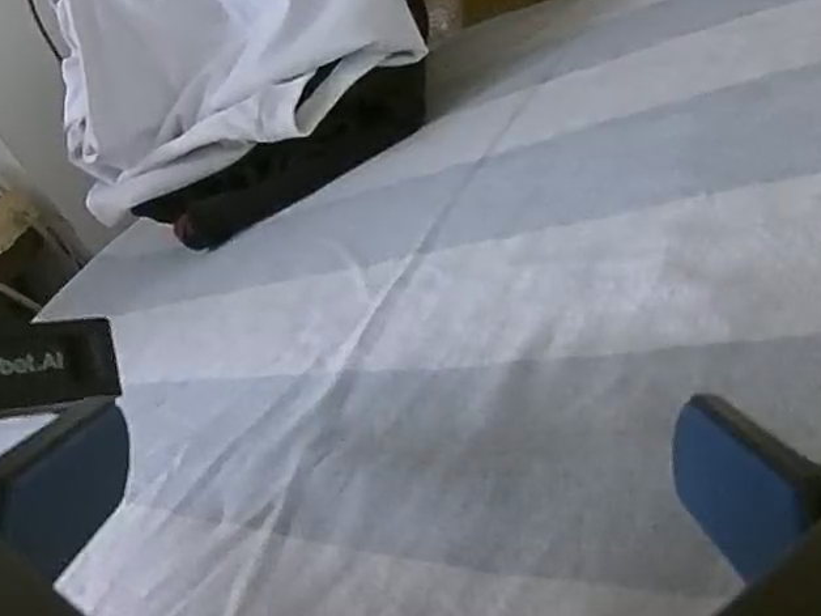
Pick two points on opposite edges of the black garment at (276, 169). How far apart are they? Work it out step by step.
Real size ~ 15.5 cm
Opposite edges: (174, 229), (424, 84)
Apparent size = sqrt((424 - 174)**2 + (229 - 84)**2) = 289 px
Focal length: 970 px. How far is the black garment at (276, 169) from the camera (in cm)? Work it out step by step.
Depth = focal length * real size / apparent size = 970 * 15.5 / 289 = 52.0 cm
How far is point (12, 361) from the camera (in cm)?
20.5
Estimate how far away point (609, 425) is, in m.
0.197
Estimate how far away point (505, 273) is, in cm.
28.8
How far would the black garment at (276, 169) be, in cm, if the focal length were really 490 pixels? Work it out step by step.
Depth = focal length * real size / apparent size = 490 * 15.5 / 289 = 26.3 cm
